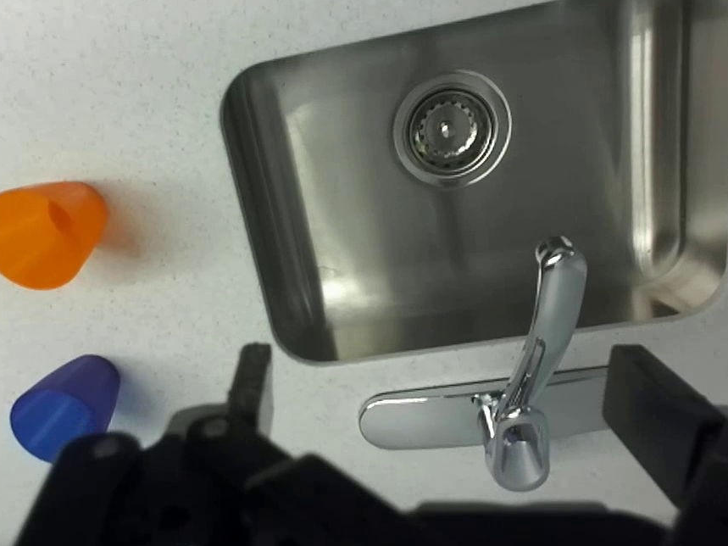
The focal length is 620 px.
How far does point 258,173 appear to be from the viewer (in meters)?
0.597

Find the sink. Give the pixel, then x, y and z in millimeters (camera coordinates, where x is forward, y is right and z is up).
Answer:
(382,250), at (681, 19, 24)

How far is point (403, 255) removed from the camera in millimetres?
683

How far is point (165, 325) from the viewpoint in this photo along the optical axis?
1.812ft

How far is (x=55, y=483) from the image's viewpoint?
0.095 metres

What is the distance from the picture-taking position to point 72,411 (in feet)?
1.645

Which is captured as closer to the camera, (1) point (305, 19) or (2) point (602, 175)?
(1) point (305, 19)

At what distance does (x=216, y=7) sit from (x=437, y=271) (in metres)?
0.357

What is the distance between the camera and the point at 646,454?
0.145m

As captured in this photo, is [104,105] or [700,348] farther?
[700,348]

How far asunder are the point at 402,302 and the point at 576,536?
0.596 meters

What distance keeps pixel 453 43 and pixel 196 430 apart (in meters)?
0.573

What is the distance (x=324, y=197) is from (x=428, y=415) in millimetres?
249

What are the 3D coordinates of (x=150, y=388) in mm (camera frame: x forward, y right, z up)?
(577, -204, -111)

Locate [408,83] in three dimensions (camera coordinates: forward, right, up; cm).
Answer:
(62.7, 4.4, 18.8)

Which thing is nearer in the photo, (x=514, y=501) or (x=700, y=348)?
(x=700, y=348)

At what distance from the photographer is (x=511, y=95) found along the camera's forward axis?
63.0cm

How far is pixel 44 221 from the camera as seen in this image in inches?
18.31
